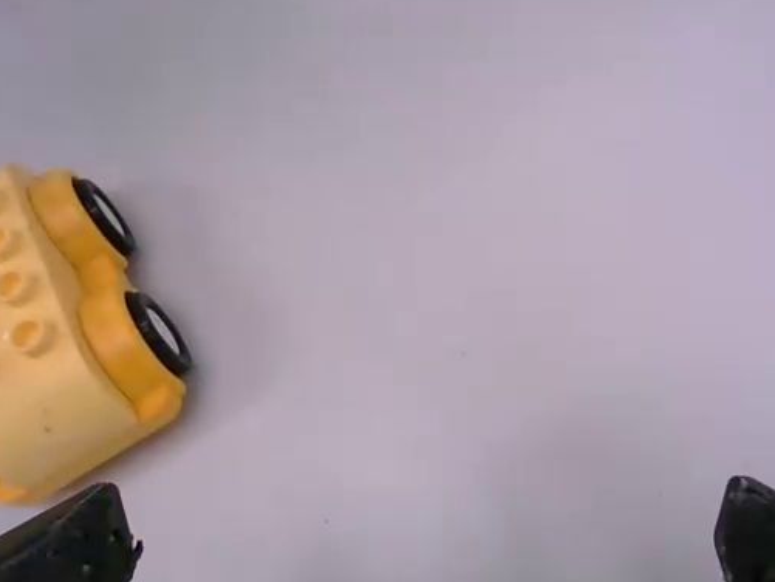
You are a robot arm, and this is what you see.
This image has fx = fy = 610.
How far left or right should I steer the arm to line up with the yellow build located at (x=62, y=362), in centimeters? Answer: 8.6 cm to the left.
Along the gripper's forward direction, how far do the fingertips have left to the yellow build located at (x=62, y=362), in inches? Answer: Roughly 2.0 in ahead of the tips.
